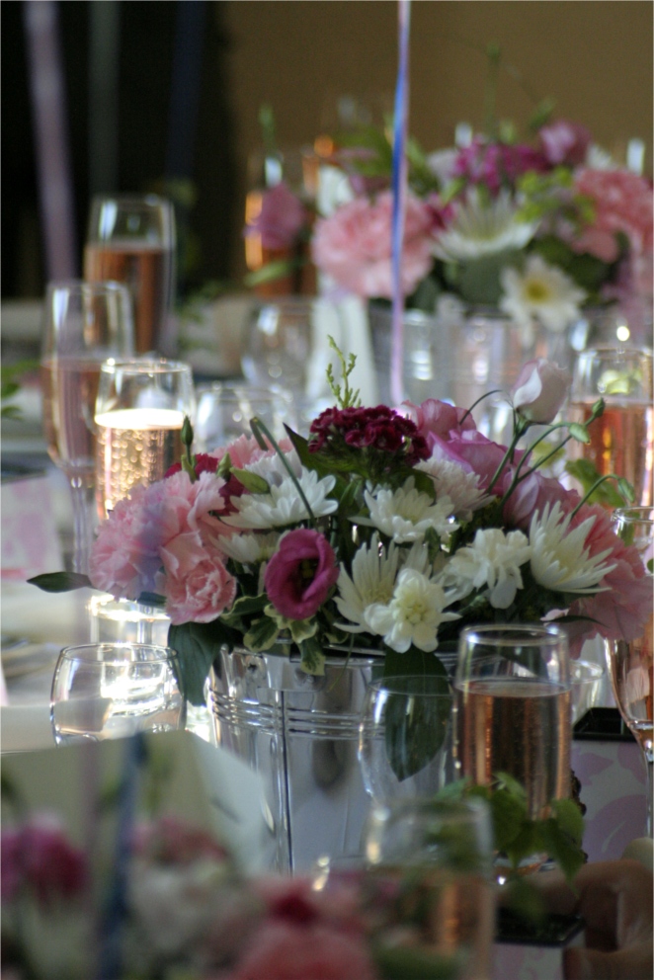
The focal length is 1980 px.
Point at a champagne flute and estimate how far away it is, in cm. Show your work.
Pixel: (76, 384)
Opposite edges: (74, 570), (84, 284)
Span in pixels = √((84 − 74)² + (570 − 284)²) = 286 px
Actual span ≈ 18.6 cm
Distance = focal length × actual span ÷ span in pixels = 1980 × 18.6 ÷ 286 = 128.8 cm
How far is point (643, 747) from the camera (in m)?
0.885
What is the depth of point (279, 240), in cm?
177.1
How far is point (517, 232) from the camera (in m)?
1.564
